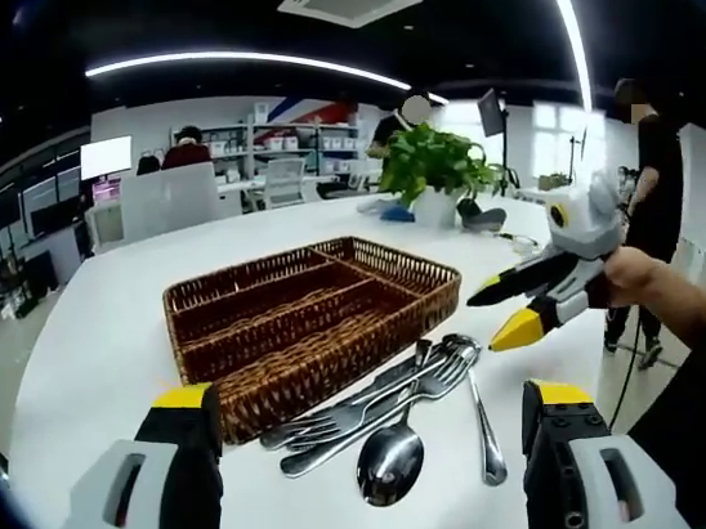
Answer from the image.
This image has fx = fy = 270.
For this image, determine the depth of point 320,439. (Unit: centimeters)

18.0 centimeters

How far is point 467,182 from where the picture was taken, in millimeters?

646 millimeters

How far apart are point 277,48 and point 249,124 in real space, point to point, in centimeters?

139.5 centimeters

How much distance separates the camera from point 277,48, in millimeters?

2638 millimeters

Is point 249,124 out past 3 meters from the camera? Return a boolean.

true

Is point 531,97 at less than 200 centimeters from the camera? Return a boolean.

false

